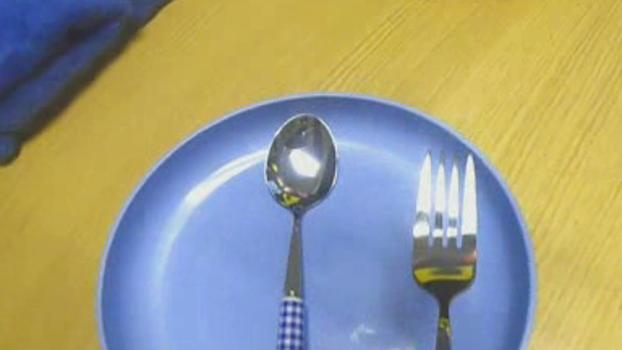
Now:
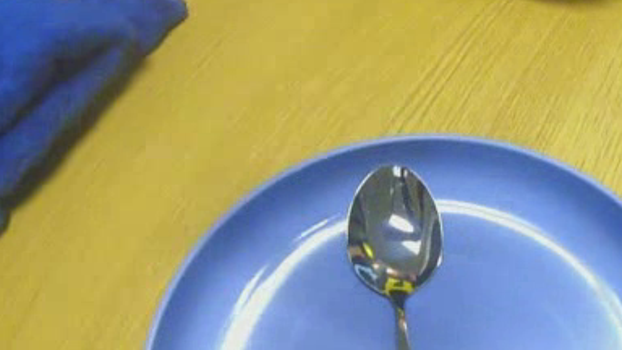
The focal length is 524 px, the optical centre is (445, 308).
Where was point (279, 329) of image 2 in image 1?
[208, 236]
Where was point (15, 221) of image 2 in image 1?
[24, 151]
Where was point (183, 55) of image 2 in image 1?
[170, 28]
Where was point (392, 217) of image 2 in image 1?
[300, 151]
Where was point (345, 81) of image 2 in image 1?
[290, 54]
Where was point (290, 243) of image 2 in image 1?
[224, 169]
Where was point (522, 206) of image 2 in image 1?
[403, 149]
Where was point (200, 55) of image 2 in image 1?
[182, 28]
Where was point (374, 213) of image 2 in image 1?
[288, 147]
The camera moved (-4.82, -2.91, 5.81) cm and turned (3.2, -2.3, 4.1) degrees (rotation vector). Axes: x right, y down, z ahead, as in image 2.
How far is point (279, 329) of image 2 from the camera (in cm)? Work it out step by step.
Same point in image 1: (208, 236)
Lens distortion: too large to triangulate
Depth by eye ≈ 18.5 cm
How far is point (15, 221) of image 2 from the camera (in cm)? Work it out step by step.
Same point in image 1: (24, 151)
Lens distortion: too large to triangulate
Depth by eye ≈ 20.8 cm
